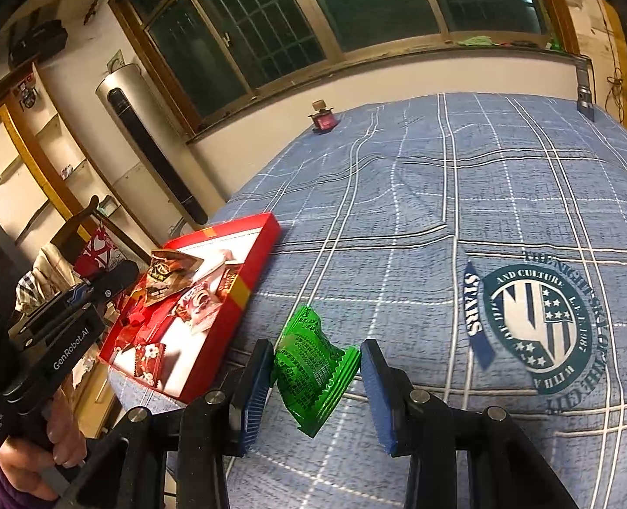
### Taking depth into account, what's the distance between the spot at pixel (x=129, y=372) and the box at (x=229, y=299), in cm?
21.1

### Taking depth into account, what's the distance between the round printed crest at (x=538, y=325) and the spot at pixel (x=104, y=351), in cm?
55.1

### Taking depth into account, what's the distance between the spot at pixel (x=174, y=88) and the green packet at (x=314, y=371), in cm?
235.6

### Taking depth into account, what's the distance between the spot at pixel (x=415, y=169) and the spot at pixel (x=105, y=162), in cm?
222.9

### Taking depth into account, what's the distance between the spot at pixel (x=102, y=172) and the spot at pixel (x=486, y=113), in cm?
231.2

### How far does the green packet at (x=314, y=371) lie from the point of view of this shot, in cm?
10.5

